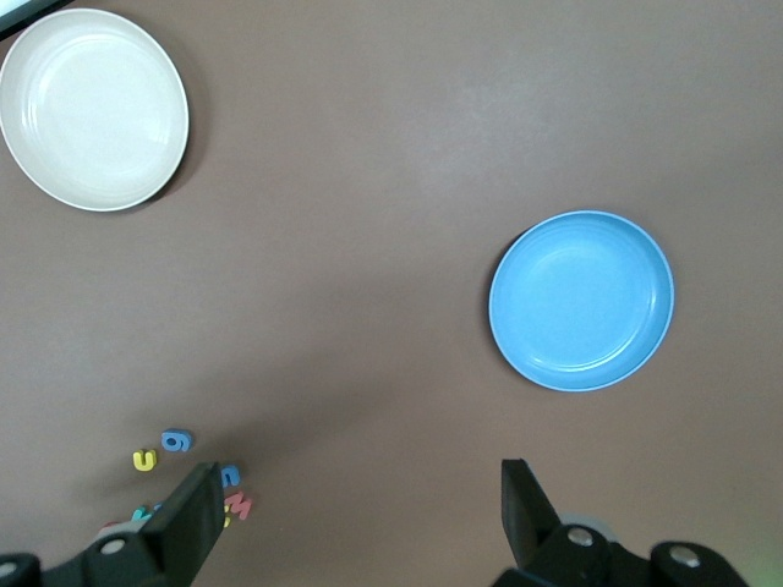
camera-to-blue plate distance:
20.6 in
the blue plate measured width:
7.7 in
